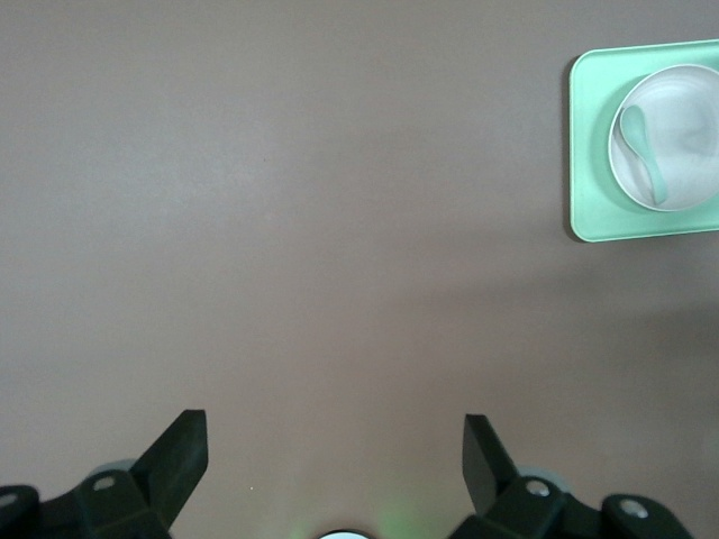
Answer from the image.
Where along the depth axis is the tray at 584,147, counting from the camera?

62.1 centimetres, roughly.

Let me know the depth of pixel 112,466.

Somewhere near 67.9 centimetres.

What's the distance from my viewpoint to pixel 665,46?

60.0 centimetres from the camera.

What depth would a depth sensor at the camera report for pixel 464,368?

Pixel 464,368 sits about 67.4 centimetres away.

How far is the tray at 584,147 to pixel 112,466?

Just about 86.4 centimetres.

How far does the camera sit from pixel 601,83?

60.7 centimetres, roughly.

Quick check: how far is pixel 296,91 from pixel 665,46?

Somewhere around 51.7 centimetres.

